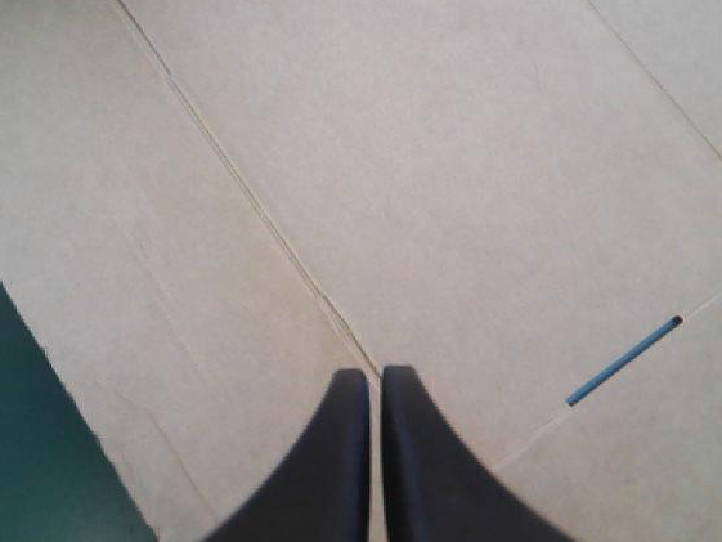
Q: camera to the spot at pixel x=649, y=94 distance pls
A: 11.3 inches
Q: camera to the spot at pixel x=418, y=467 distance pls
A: 3.3 inches
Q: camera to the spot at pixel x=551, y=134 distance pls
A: 11.1 inches
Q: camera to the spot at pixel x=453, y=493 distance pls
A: 3.0 inches
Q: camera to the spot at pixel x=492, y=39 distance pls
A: 11.4 inches
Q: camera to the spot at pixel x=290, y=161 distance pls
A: 11.0 inches
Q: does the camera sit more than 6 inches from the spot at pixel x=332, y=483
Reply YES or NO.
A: NO
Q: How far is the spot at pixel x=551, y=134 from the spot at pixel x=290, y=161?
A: 4.6 inches
